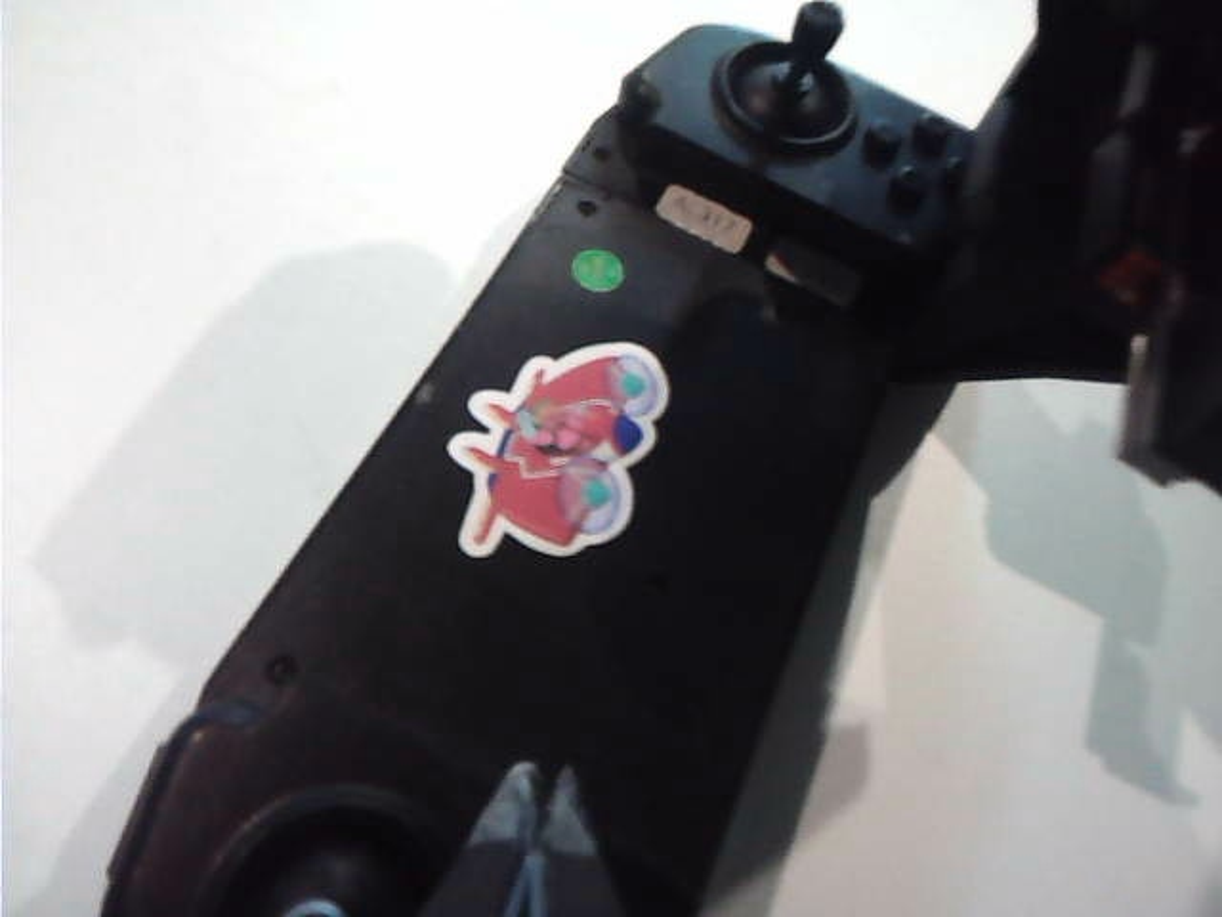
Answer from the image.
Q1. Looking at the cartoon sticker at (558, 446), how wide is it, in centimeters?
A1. About 3.6cm across.

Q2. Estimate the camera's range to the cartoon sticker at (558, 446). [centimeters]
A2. About 15.5cm.

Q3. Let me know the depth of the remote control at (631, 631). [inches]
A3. Approximately 5.7in.

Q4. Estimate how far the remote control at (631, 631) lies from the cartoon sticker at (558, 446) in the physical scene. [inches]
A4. Looks like 1.4in.

